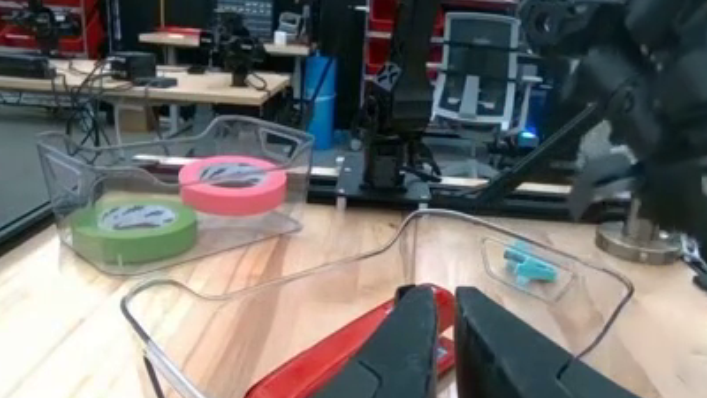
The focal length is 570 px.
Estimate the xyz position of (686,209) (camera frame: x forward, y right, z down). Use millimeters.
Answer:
(382, 233, 7)

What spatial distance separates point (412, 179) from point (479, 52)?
2718mm

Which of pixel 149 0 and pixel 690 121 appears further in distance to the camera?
pixel 149 0

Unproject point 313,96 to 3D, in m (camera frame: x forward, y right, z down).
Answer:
(3.854, -0.255, -0.678)

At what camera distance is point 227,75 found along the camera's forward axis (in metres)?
2.401

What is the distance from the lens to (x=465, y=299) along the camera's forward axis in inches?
3.83

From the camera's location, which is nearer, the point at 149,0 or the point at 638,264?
the point at 638,264

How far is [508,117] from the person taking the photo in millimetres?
3450

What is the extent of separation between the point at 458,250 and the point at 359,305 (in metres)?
0.179

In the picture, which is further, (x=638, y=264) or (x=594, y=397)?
(x=638, y=264)

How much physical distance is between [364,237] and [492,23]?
287.6 cm

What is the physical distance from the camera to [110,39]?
457.4cm

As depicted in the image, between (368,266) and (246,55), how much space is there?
66.15 inches

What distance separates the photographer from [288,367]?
32.9 centimetres

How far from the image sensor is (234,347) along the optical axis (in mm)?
437

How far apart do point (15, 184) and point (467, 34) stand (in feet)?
8.730

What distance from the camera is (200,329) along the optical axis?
0.460 m

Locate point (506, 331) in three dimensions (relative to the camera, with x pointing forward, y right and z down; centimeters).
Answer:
(8.2, 2.3, 1.9)

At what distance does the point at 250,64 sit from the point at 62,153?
1663 mm

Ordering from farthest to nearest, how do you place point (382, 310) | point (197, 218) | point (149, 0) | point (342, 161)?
point (149, 0), point (342, 161), point (197, 218), point (382, 310)

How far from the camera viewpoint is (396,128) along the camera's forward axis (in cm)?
72.9

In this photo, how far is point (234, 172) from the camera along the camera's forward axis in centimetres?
70.5

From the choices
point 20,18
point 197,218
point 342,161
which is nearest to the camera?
point 197,218
